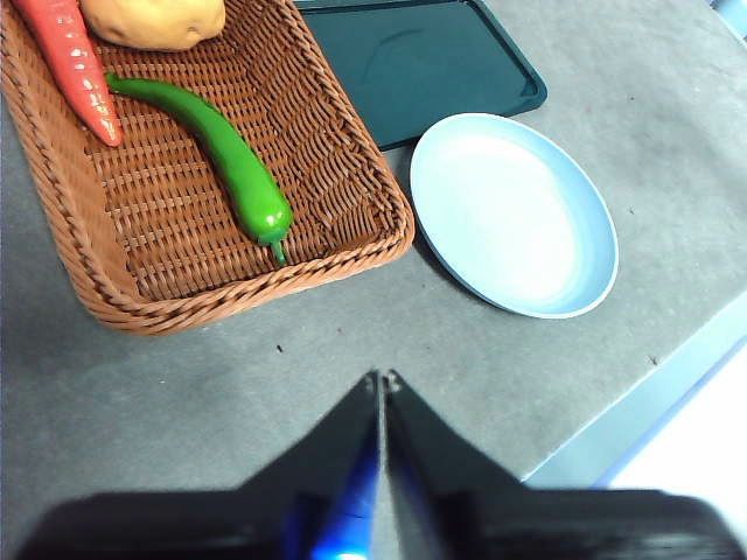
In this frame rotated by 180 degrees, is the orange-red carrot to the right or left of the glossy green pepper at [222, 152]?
right
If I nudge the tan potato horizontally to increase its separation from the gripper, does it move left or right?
left
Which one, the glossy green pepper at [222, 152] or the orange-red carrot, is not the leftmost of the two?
the glossy green pepper
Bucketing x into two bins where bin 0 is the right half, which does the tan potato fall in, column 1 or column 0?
column 1
